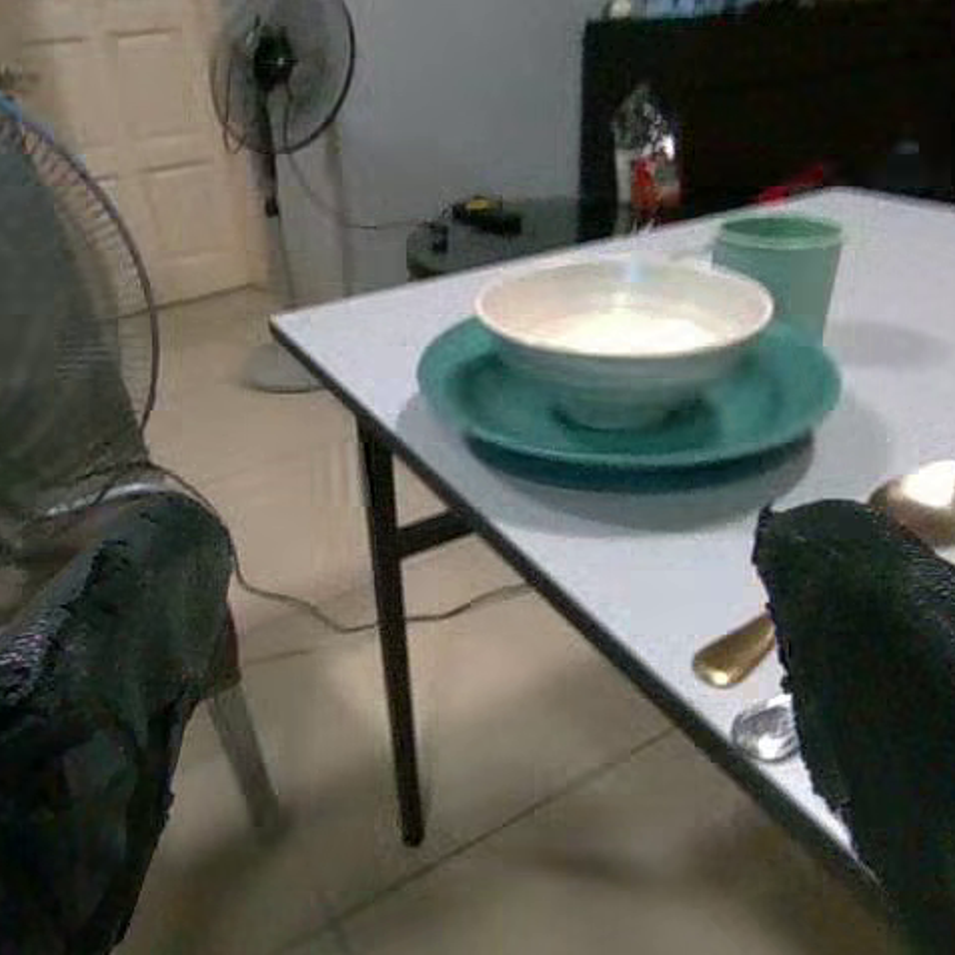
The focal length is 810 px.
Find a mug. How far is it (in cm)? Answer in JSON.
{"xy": [787, 253], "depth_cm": 48.4}
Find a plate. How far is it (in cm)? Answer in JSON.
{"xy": [783, 385], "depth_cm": 45.4}
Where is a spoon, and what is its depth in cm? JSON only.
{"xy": [939, 499], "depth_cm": 35.1}
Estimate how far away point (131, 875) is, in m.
0.07
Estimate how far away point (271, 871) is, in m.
0.96
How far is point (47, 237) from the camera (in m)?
0.69
